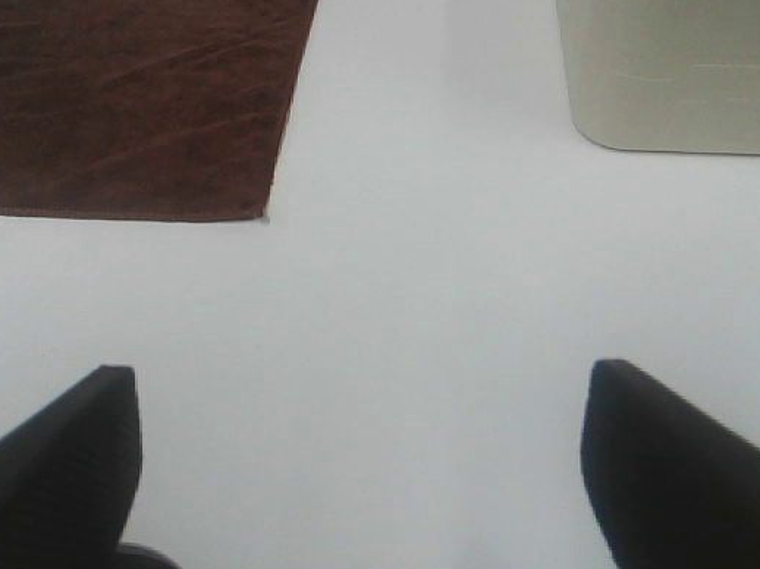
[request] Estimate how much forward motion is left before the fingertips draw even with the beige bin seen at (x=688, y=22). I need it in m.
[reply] 0.29 m.
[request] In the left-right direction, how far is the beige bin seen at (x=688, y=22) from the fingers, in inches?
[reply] Right: 7 in.
